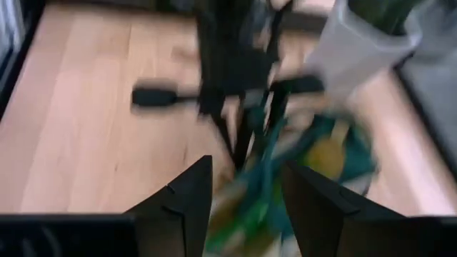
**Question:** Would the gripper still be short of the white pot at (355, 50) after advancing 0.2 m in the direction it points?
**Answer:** Yes.

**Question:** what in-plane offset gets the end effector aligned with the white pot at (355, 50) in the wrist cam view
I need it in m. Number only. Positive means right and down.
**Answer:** [0.186, -0.042]

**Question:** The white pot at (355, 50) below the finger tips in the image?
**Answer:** No.

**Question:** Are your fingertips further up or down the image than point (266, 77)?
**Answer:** Down.

